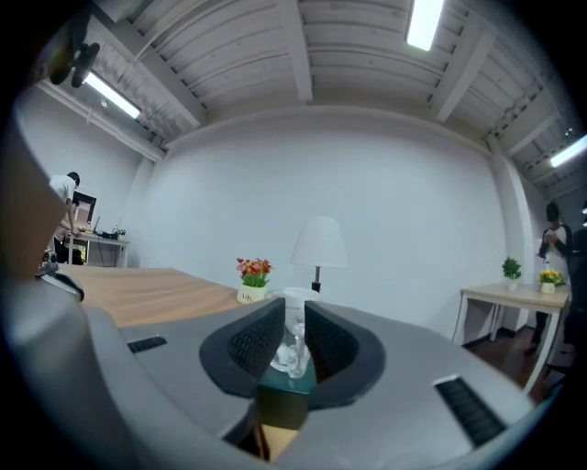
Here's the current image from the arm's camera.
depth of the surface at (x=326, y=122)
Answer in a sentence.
I'd estimate 1.24 m.
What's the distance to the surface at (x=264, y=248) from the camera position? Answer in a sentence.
The depth is 1.21 m.
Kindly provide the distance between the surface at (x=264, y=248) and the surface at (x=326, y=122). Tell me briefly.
Looks like 1.46 m.
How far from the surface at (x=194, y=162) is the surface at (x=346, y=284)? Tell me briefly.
Roughly 2.39 m.
